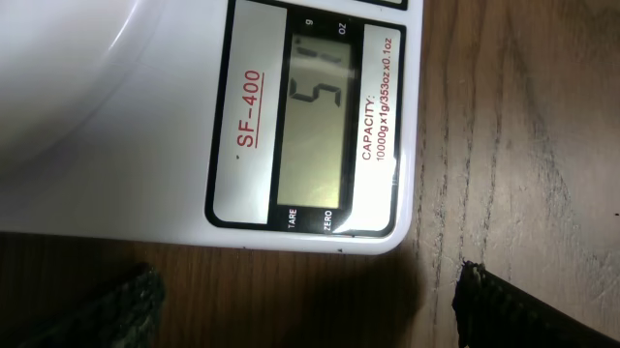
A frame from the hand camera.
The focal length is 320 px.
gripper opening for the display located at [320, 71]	0.02 m
